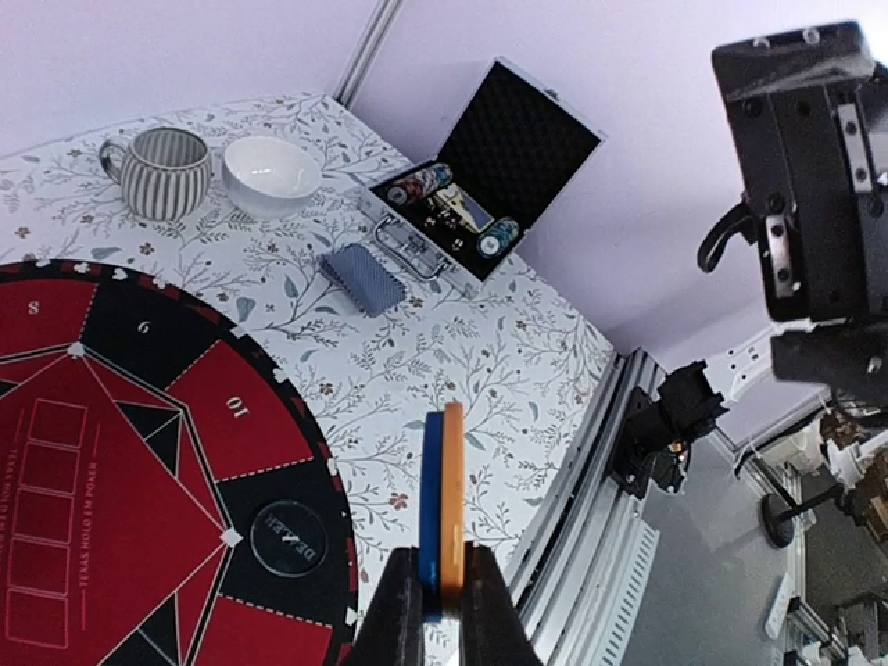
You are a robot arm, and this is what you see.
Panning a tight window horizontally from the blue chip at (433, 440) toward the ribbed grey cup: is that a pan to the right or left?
Left
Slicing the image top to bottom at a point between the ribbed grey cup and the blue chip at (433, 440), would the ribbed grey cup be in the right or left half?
Left
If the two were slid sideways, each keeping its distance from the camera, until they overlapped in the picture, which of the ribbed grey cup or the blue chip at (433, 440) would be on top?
The blue chip
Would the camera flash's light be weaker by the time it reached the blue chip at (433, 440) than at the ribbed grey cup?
No
